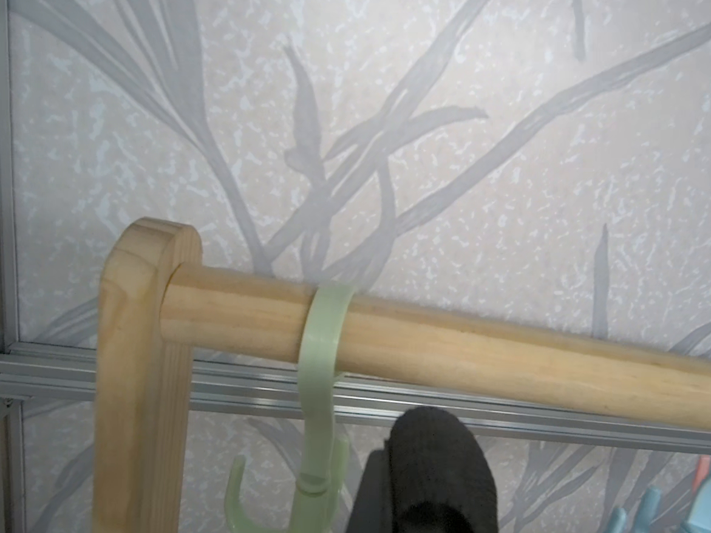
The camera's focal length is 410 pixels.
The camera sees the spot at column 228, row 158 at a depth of thirty-seven centimetres.
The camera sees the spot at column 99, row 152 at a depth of thirty-six centimetres.
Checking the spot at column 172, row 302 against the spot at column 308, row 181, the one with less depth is the spot at column 172, row 302.
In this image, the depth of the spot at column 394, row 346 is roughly fifteen centimetres.
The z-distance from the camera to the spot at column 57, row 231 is thirty-eight centimetres.
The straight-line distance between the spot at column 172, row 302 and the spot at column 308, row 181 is twenty-four centimetres.
